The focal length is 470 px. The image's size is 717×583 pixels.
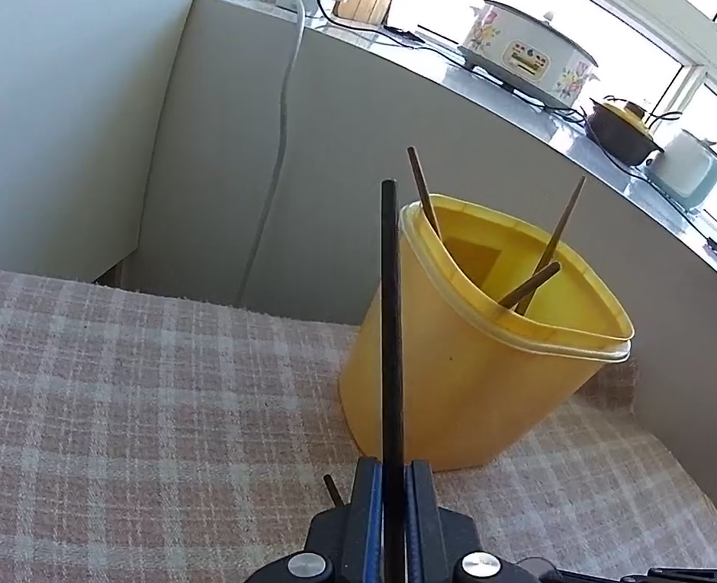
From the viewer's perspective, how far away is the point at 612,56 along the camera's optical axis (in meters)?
0.92

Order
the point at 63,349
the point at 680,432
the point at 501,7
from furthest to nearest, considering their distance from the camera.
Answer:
the point at 501,7, the point at 680,432, the point at 63,349

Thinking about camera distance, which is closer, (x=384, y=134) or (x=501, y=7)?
(x=384, y=134)

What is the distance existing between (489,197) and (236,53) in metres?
0.27

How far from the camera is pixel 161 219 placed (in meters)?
0.52

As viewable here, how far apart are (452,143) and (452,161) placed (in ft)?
0.05

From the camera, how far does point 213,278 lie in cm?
52.9

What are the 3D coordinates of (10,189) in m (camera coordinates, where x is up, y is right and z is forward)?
(0.089, -0.270, 0.287)

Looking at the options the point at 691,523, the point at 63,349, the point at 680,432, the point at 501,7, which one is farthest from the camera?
the point at 501,7

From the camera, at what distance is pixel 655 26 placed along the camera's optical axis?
0.81 metres

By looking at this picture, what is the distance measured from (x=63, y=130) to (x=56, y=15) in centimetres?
10.7

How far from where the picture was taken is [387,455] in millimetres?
115

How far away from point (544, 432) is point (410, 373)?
198 millimetres

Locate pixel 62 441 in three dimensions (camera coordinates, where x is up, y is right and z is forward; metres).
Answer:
(-0.073, -0.158, 0.204)

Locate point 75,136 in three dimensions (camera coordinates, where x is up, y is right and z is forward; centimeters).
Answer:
(14.0, -24.3, 33.7)

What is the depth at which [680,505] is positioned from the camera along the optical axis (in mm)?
348

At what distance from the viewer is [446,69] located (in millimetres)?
587

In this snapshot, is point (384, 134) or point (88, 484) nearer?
point (88, 484)

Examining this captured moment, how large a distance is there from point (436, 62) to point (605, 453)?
54.9cm

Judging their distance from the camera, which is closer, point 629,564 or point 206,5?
point 629,564

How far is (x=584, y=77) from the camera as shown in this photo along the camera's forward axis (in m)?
0.75

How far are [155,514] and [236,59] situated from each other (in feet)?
1.28

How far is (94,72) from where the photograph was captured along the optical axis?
31.6 centimetres
